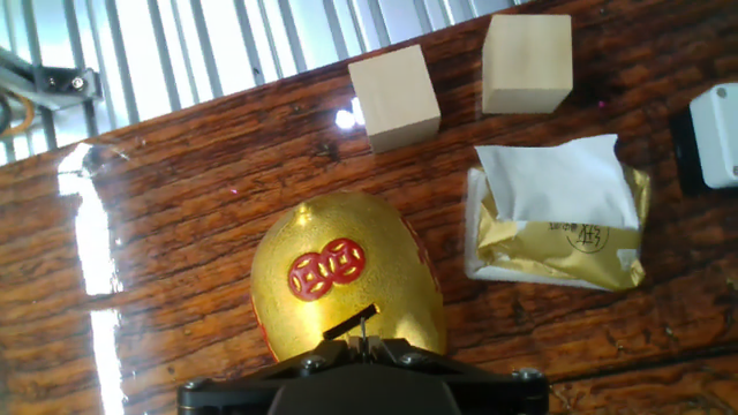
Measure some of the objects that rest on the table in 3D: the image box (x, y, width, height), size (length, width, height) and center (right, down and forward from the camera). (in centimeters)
1. gold tissue pack: [465, 166, 185, 124], [13.1, 9.3, 6.3], [14.6, 1.5, 40.9] cm
2. wooden cube: [348, 45, 92, 108], [6.6, 5.8, 6.0], [2.1, -8.3, 42.9] cm
3. wooden cube: [482, 15, 91, 99], [6.7, 6.4, 5.9], [12.5, -11.3, 43.2] cm

